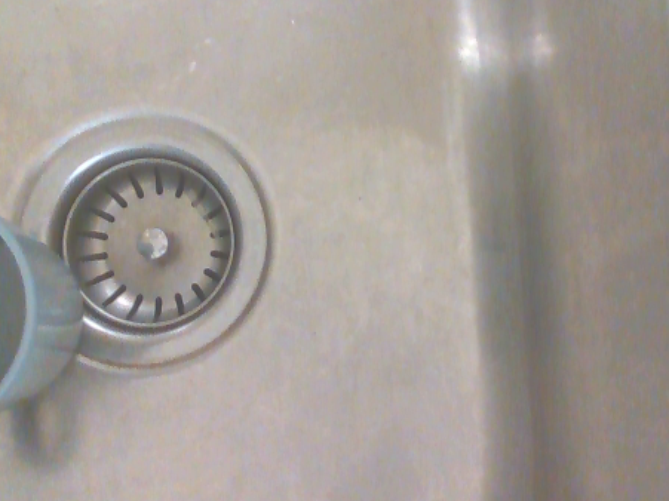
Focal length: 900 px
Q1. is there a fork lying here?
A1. no, there's no fork in view.

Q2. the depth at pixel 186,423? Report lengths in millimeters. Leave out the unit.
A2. 384

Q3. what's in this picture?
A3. it's a look down into a metal sink with a round strainer in the drain and part of a light blue cup-like object at the left edge.

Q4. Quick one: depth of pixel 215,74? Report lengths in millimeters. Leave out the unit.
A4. 391

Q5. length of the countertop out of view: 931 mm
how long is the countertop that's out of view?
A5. the countertop is 931 mm long.

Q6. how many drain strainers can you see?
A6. there's just one strainer.

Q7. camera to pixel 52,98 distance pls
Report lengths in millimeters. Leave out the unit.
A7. 392

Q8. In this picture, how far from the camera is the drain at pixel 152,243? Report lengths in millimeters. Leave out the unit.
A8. 388

